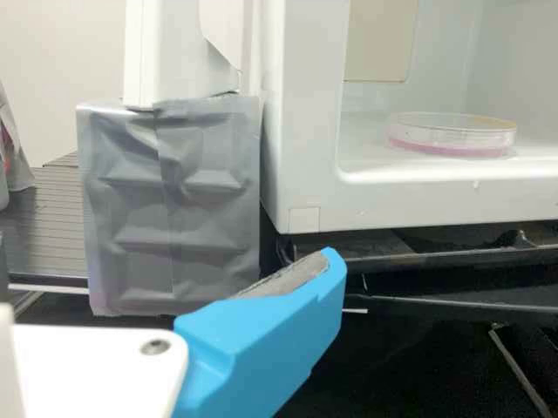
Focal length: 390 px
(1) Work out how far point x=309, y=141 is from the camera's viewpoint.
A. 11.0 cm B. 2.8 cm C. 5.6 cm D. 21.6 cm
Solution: D. 21.6 cm
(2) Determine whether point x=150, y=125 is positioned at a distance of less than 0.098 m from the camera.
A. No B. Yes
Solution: A. No
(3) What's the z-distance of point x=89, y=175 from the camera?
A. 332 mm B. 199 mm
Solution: B. 199 mm
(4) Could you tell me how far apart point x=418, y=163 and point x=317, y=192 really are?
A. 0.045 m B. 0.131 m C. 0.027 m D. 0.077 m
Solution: D. 0.077 m
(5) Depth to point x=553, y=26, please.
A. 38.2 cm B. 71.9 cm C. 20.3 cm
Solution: A. 38.2 cm
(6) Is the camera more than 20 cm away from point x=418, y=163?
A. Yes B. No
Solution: A. Yes
